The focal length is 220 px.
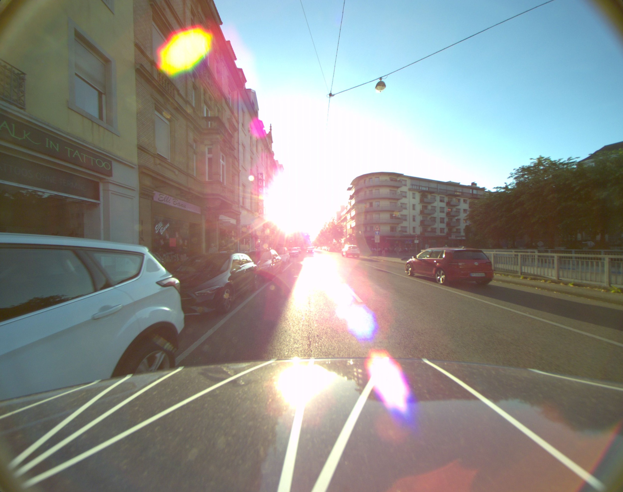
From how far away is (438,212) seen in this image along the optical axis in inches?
2254

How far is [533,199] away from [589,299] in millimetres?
17241

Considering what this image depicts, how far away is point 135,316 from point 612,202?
82.0 feet

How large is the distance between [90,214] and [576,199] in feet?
91.2

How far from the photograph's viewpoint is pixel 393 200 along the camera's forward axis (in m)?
50.7

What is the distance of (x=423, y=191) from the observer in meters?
55.0

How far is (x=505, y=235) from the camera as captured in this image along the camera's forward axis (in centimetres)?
2084

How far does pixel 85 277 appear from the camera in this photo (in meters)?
1.76

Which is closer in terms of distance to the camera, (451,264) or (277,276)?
(451,264)

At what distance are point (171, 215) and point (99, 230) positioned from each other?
10.7ft

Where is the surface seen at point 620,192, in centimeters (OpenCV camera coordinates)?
(1964, -360, 1397)

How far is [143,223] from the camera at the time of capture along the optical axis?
332 inches

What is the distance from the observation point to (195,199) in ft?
39.7

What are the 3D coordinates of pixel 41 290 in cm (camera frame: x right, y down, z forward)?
(-179, 27, 144)

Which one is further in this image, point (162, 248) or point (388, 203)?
point (388, 203)

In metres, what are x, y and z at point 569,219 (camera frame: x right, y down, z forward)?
(19.30, -2.17, 16.43)

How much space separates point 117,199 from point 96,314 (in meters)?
7.76

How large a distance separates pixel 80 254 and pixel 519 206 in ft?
97.5

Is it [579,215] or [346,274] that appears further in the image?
[579,215]

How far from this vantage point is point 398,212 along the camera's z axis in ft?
169

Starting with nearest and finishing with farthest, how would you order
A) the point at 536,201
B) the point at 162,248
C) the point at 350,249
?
the point at 162,248
the point at 536,201
the point at 350,249

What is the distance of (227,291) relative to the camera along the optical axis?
17.9 feet

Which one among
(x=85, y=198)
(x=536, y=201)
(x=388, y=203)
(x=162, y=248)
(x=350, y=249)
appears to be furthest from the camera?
(x=388, y=203)
